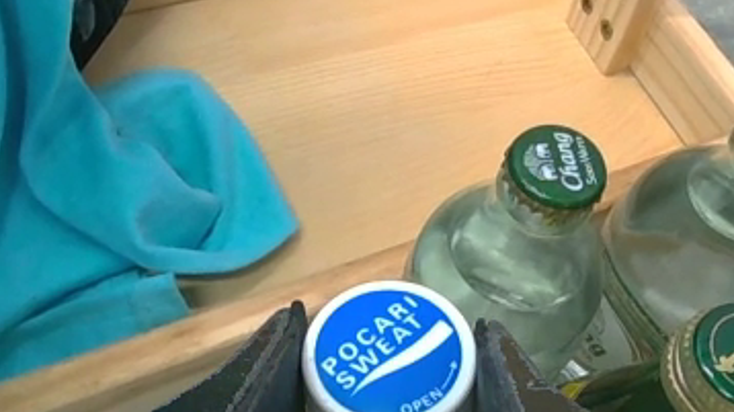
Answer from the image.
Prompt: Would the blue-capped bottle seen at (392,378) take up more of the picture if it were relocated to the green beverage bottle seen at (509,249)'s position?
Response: no

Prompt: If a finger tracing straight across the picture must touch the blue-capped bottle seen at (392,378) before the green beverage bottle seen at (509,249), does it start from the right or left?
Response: left

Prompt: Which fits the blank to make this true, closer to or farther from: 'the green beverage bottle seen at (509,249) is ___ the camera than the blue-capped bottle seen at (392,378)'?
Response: farther from

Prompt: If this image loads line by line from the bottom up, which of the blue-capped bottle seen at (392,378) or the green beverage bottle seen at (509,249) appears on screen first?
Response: the blue-capped bottle

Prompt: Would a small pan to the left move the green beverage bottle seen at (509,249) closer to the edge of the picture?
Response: yes

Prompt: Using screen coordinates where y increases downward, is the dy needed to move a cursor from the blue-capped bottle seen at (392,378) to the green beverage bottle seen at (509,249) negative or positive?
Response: negative

